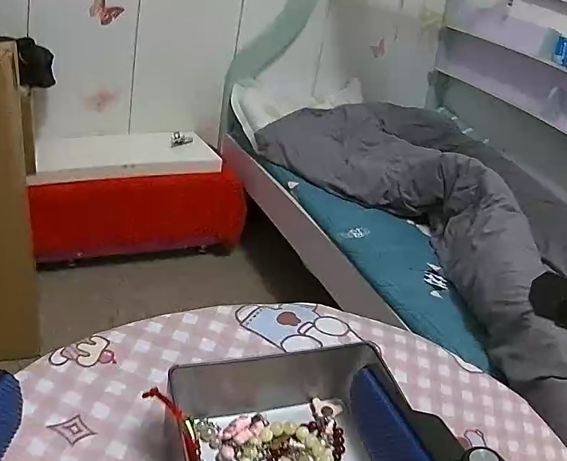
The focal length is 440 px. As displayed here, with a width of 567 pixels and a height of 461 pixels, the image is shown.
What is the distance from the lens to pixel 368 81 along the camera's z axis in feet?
6.505

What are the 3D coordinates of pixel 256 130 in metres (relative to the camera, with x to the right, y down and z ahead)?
(-0.090, -0.355, 1.541)

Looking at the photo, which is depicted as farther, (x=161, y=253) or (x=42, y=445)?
(x=161, y=253)

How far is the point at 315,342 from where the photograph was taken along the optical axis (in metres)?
0.376

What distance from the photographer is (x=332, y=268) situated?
1173 mm

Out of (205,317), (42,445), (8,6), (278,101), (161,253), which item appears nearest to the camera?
(42,445)

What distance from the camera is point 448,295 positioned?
39.84 inches

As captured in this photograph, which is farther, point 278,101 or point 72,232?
point 278,101

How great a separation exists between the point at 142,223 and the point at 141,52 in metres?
0.640

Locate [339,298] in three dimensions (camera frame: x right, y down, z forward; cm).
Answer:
(15.3, 17.7, 115.7)

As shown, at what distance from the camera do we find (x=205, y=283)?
5.003ft

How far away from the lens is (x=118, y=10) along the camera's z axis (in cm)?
133.5

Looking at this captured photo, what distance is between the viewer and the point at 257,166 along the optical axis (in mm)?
1519

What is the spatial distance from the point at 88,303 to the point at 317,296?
2.664 feet

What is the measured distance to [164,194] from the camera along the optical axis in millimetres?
1403

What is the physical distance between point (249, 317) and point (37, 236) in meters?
1.140

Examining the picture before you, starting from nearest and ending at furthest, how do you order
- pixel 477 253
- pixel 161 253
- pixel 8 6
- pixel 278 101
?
pixel 477 253, pixel 8 6, pixel 161 253, pixel 278 101

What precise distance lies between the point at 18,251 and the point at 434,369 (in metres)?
0.947

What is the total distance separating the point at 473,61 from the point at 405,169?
1089 mm

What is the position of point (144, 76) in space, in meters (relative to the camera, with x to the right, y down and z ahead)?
(-0.496, -0.585, 1.513)

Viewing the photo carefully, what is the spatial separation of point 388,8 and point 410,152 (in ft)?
2.950

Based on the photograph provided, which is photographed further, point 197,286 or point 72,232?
point 197,286

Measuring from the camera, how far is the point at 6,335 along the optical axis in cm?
98.9
